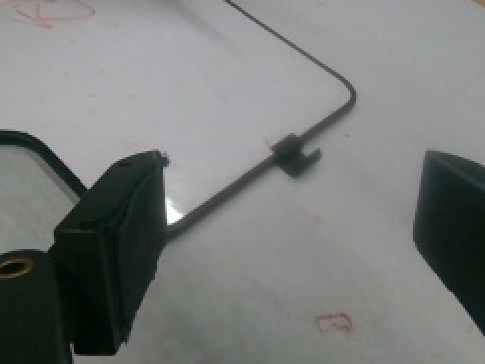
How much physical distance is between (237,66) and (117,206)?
6.95 inches

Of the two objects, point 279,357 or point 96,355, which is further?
point 279,357

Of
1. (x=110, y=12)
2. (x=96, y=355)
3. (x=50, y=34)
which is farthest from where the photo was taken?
(x=110, y=12)

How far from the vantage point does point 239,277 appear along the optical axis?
16.2cm

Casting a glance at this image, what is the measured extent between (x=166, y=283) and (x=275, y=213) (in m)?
0.055

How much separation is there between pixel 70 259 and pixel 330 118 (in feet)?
0.585

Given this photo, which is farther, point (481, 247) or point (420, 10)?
point (420, 10)

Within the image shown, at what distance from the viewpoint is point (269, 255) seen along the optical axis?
17.0 cm

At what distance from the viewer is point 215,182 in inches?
7.24

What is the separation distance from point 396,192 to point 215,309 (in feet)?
0.352

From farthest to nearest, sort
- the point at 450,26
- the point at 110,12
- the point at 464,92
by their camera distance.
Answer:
the point at 450,26, the point at 464,92, the point at 110,12

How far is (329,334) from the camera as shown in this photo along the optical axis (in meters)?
0.155

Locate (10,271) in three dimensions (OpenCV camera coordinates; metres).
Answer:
(-0.036, 0.014, 0.069)

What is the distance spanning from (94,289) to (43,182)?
114 mm

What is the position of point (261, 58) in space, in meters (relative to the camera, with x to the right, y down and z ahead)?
(0.011, -0.071, 0.248)

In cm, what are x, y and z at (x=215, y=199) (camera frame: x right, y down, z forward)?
(-1.1, 0.7, 17.9)

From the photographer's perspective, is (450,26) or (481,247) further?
(450,26)

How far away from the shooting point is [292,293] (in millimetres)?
162

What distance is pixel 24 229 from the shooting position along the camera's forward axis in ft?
0.517

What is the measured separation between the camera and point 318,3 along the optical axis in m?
0.314

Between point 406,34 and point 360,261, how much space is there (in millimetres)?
207

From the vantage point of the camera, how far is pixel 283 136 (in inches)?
8.27

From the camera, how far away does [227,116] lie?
0.692 ft
